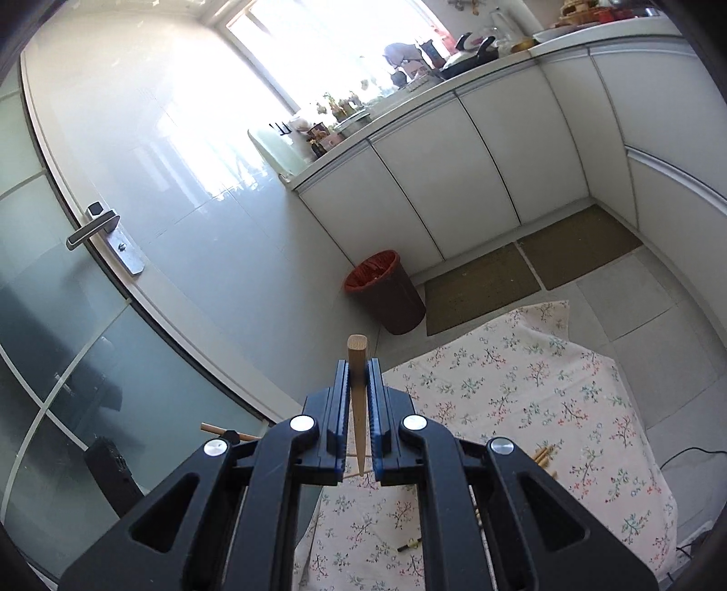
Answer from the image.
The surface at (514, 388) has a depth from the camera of 452 millimetres.
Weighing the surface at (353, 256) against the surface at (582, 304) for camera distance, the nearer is the surface at (582, 304).
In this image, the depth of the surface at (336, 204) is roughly 1183 millimetres.
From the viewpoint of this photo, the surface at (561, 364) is 415 millimetres away.
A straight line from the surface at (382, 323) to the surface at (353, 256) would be 357 millimetres long.
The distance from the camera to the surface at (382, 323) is 1242 millimetres.
